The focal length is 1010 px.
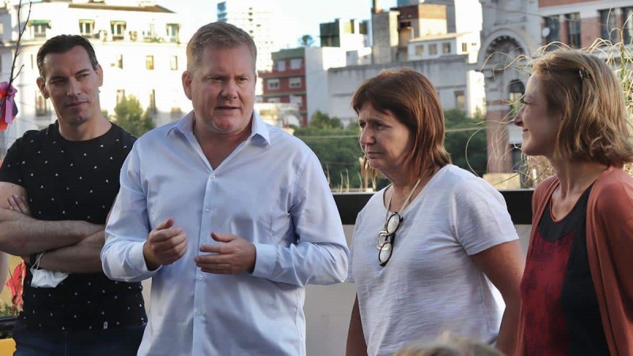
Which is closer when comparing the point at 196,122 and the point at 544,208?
the point at 544,208

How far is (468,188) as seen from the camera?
235 cm

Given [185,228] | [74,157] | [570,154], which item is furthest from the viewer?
[74,157]

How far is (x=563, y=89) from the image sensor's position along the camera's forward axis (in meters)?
2.18

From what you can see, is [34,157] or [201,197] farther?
[34,157]

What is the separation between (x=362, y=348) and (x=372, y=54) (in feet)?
247

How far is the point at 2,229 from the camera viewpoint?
3.05 meters

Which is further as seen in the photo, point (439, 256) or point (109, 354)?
point (109, 354)

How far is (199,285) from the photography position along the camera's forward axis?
2.54 metres

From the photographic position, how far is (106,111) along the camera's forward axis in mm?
72812

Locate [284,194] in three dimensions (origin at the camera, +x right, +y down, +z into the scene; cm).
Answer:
(-8, 4, 258)

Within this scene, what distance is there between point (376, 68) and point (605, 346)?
7248 centimetres

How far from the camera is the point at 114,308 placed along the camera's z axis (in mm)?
2971

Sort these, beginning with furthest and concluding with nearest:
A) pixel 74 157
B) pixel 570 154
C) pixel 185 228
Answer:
pixel 74 157 → pixel 185 228 → pixel 570 154

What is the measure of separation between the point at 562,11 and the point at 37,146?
57572 millimetres

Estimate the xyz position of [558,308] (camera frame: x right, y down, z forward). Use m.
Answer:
(0.50, 0.27, 2.09)

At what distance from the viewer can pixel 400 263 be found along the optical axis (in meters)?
2.38

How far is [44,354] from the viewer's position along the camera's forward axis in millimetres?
2959

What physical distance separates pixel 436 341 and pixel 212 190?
1.29 meters

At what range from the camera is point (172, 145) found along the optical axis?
2.66 meters

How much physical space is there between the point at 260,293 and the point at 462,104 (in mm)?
66848

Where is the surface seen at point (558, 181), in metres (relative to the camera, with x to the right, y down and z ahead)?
(0.55, 0.01, 2.30)

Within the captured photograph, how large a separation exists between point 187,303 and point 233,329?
0.44 ft
